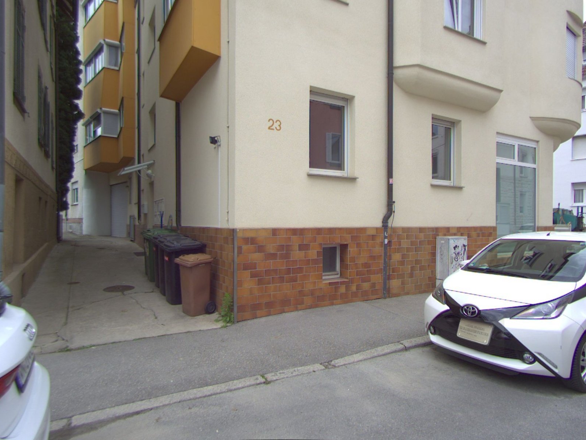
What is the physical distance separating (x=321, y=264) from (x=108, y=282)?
14.6ft

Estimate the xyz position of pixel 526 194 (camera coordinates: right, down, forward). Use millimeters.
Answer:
(6490, -682, 10192)

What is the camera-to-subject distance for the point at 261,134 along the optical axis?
5.67 m

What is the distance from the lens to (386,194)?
22.8ft

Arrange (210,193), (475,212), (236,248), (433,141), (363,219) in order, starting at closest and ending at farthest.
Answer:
(236,248) < (210,193) < (363,219) < (475,212) < (433,141)

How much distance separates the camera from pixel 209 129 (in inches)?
244

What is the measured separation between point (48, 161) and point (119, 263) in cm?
555

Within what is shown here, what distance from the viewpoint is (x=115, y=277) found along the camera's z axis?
7.94 meters

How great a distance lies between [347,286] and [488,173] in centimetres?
495

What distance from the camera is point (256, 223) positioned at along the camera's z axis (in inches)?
221

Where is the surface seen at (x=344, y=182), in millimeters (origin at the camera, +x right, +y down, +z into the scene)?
(935, -658, 6541)

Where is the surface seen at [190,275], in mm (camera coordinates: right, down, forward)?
(-1610, 835, 5600)

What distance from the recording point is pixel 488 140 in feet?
28.9

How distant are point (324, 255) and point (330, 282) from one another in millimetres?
574

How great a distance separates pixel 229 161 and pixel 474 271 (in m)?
3.60

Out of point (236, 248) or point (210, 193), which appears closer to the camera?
point (236, 248)

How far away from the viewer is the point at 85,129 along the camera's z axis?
743 inches

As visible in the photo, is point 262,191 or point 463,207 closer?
point 262,191

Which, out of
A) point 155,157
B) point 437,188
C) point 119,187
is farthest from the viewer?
point 119,187

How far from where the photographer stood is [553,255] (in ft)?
18.6

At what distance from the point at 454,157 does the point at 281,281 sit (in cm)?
517

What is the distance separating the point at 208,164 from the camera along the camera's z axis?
6.33 metres

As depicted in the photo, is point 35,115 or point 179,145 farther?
point 35,115
